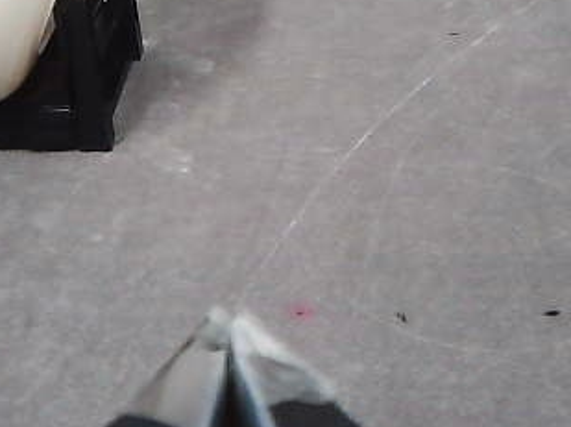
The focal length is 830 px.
Q: Verify: the surface at (505,374) has smaller depth from the camera than the surface at (26,117).
[1] Yes [2] No
A: 1
Q: How much farther from the viewer is the surface at (527,224) than the surface at (525,355)?
[1] 5.7 cm [2] 3.0 cm
A: 1
Q: camera to the surface at (145,187) distance pls
[1] 88.1 cm [2] 38.2 cm [3] 58.0 cm [4] 133.7 cm
A: 2
Q: Range to the rack at pixel (23,95)?
[1] 22.9 cm [2] 13.1 cm [3] 40.2 cm
A: 3
Q: Checking: how far is the surface at (337,52) from my camera right now?
[1] 48.6 cm [2] 32.7 cm
A: 1
Q: please estimate depth for the surface at (322,102)
[1] 78.5 cm [2] 13.7 cm [3] 43.9 cm [4] 24.6 cm
A: 3
